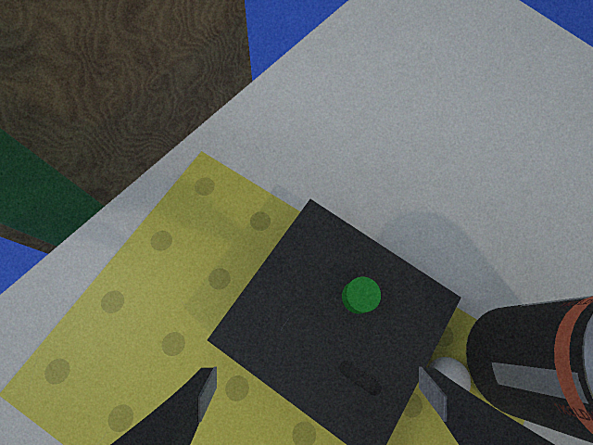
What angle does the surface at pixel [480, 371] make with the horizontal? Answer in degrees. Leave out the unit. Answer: 90
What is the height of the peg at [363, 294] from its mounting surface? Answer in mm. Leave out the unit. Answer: 16
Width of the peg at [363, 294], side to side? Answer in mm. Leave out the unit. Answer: 21
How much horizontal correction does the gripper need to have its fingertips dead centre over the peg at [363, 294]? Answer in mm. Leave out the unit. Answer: 53
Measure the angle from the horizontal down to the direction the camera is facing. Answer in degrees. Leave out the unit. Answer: 72
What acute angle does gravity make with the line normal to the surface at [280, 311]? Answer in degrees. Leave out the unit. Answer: 0
